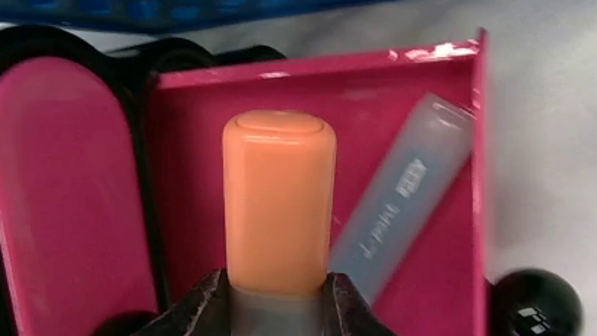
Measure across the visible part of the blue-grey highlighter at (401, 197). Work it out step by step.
True span ≈ 2.3 cm
Opposite edges: (373, 180), (429, 214)
Apparent span = √((429 − 373)² + (214 − 180)²) = 66 px
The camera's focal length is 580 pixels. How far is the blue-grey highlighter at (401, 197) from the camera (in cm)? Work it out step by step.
Depth = focal length × true span ÷ apparent span = 580 × 2.3 ÷ 66 = 20.2 cm
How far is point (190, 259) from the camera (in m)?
0.227
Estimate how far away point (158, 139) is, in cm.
21.3
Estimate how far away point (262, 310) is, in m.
0.137
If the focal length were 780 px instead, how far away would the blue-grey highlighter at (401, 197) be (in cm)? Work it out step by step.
Depth = focal length × true span ÷ apparent span = 780 × 2.3 ÷ 66 = 27.2 cm
